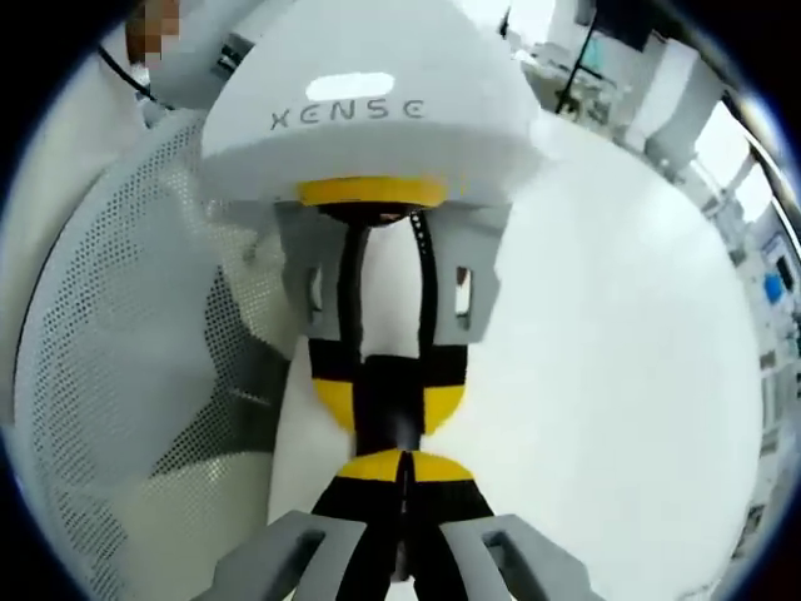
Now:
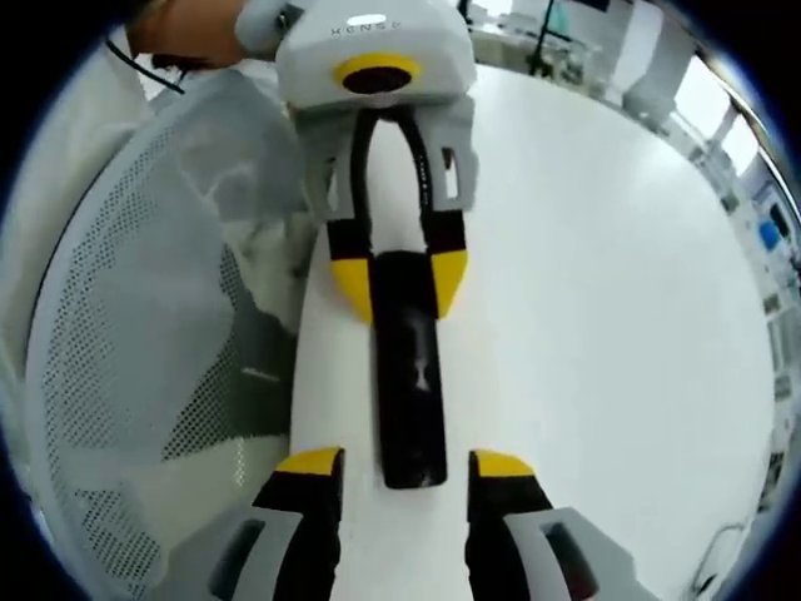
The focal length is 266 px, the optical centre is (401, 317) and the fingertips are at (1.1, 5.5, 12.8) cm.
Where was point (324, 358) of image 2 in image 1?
[302, 453]
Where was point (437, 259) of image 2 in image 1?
[430, 392]
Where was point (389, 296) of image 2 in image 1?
[375, 399]
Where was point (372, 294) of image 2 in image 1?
[355, 407]
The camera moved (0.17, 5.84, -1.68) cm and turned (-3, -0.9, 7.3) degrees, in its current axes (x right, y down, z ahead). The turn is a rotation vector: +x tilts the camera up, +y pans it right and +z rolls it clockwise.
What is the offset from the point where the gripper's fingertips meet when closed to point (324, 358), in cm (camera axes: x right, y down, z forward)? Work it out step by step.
Same point in image 1: (302, 453)
Lens distortion: too large to triangulate
Estimated depth ≈ 18.1 cm
Right of the camera ≈ -5.4 cm
Down from the camera ≈ 2.9 cm
Offset = (right, down, depth) − fingertips = (-5.4, 2.9, 18.1) − (1.1, 5.5, 12.8) = (-6.5, -2.6, 5.3) cm
If I closed now, would that point be between the fingertips? no
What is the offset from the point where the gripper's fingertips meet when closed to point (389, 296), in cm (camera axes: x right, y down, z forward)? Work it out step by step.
Same point in image 1: (375, 399)
Lens distortion: small
Without the rotation = (375, 399) rotated by (3, 0.9, -7.3) degrees = (389, 386)
Disparity in y = 386 − 296 = 90 px
Pixels from centre = 386 − 317 = 69 px
Depth = (focal length × move down − pixels from centre × move ahead) / disparity = (266 × 5.84 − 69 × (-1.68)) / 90 = (1553.44 − (-115.92)) / 90 = 1669.36 / 90 = 18.5 cm
Right of the camera = (x − centre x) × depth / focal length = (389 − 401) × 18.5 / 266 = -0.8 cm
Down from the camera = (y − centre y) × depth / focal length = (296 − 317) × 18.5 / 266 = -1.5 cm
Offset = (right, down, depth) − fingertips = (-0.8, -1.5, 18.5) − (1.1, 5.5, 12.8) = (-1.9, -7.0, 5.7) cm
If I closed now, would that point be between the fingertips? no
